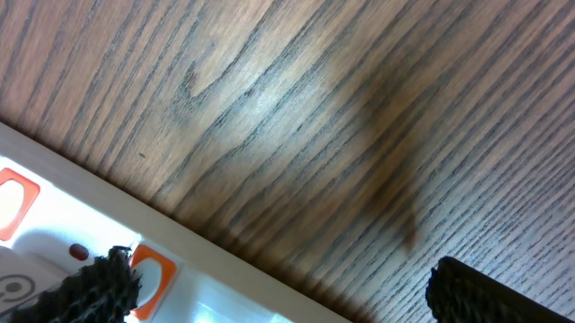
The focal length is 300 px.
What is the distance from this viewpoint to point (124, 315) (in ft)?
0.287

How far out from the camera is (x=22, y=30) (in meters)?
0.113

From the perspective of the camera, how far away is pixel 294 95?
10.4 centimetres

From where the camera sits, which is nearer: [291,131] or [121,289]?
[121,289]

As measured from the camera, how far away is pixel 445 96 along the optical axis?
0.320 ft

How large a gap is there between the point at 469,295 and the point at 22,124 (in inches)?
6.61

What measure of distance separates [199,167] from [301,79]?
50mm

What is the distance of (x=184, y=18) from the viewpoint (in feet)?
0.341

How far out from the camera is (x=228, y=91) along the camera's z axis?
107 millimetres

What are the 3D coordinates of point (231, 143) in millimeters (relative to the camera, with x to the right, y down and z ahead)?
(-20, -7, 112)

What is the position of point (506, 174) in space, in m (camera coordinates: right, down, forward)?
(0.073, 0.004, 0.100)

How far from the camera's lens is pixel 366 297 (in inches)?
4.63

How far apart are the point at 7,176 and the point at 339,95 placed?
0.383ft

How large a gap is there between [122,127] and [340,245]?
0.311ft

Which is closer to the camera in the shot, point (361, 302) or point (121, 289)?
point (121, 289)

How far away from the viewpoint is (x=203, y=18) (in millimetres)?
103

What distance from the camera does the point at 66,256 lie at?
10.0 centimetres

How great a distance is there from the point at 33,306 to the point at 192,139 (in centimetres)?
6.6

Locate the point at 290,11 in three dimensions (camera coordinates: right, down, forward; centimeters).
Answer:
(0.1, -4.9, 9.9)

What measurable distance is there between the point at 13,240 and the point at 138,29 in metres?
0.083
